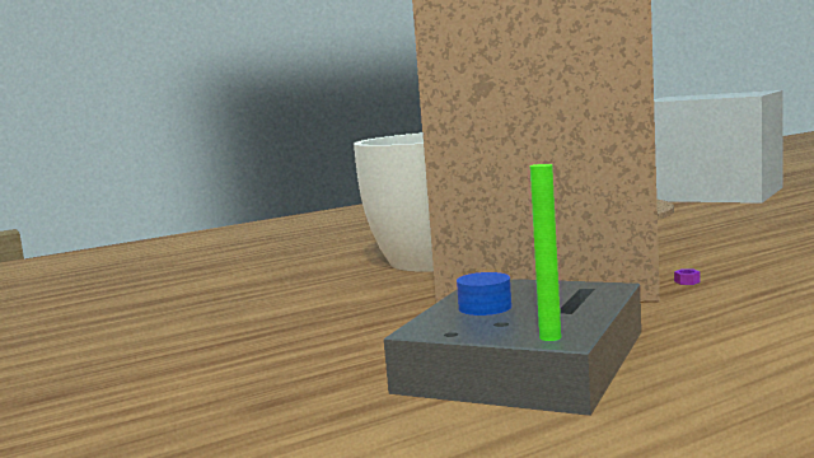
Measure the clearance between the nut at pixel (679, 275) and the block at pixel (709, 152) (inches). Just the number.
8.3
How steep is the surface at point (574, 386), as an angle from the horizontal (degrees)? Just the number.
90
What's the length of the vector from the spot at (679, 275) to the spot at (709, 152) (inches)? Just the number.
8.9
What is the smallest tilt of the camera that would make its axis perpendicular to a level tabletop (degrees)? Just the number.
80
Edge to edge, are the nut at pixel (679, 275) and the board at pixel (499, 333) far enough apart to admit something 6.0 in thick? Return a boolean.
false
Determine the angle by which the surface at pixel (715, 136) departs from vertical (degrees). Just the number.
0
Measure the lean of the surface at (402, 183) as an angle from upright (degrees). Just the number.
3
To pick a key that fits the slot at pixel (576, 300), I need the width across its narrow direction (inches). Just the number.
0.2
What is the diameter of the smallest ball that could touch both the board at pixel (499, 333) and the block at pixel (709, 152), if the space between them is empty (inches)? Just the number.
11.4
